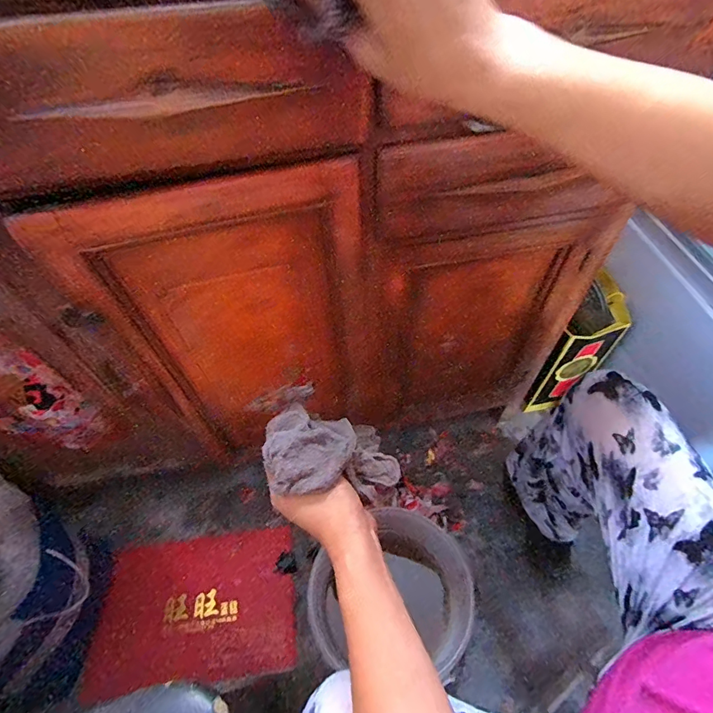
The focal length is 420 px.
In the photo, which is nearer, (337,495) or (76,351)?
(337,495)

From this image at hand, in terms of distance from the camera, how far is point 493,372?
832 mm

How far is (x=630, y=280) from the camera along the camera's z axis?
31.76 inches

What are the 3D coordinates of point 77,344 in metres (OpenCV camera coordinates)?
(-0.354, -0.016, 0.539)

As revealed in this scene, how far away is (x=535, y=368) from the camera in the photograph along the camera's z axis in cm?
84.3

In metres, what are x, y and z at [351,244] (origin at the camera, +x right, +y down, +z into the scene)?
(-0.005, -0.139, 0.522)

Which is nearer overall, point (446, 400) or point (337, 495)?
point (337, 495)

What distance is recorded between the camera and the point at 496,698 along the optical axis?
75.5cm

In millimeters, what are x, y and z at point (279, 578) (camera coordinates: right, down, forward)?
(-162, 465, 889)

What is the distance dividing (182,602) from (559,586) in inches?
29.67

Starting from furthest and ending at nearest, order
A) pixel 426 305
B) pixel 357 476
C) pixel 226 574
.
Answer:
pixel 226 574 → pixel 426 305 → pixel 357 476

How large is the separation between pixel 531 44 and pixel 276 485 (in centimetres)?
38.2

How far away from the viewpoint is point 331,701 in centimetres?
39.4

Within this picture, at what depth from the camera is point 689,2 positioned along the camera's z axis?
1.177ft

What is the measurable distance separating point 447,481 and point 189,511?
22.88 inches

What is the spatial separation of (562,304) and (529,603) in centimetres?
59.0

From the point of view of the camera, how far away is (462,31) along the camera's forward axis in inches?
9.71

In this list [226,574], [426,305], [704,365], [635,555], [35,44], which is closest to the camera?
[35,44]

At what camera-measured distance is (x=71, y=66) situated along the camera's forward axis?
30.5 cm

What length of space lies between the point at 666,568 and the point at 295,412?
0.456 m

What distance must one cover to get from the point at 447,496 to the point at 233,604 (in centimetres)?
50.4

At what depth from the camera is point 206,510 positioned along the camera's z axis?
3.069 feet

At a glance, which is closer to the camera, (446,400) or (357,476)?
(357,476)
